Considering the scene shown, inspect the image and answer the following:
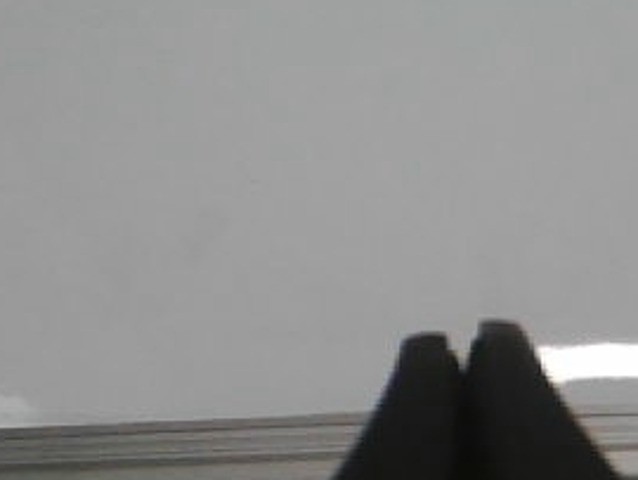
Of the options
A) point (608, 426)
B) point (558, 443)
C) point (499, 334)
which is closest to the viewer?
point (558, 443)

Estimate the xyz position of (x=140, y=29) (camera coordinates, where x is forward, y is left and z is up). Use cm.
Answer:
(33.9, 5.1, 6.1)

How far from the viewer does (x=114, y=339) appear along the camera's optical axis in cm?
33.4

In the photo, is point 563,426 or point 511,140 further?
point 511,140

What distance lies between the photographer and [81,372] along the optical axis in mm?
336

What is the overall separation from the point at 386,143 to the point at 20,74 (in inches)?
4.39

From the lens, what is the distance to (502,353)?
0.11 meters

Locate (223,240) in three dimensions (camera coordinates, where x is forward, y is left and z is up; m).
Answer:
(0.327, 0.026, 0.000)

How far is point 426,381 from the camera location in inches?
4.02

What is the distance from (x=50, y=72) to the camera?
34.6cm

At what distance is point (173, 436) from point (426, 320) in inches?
2.94

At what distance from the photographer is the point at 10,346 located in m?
0.34

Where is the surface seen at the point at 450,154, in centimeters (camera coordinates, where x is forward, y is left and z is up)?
(31.1, -3.5, 2.3)

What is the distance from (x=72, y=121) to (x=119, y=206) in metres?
0.03

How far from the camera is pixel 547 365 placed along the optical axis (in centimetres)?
30.2

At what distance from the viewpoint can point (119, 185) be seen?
33.7 cm

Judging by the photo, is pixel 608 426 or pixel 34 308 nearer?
pixel 608 426

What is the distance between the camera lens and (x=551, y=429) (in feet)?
0.30

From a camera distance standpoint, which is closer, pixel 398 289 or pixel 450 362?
pixel 450 362

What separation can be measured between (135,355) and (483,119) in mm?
115

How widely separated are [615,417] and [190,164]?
0.441 ft

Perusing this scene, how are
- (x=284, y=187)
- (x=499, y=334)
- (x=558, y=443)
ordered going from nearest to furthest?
1. (x=558, y=443)
2. (x=499, y=334)
3. (x=284, y=187)
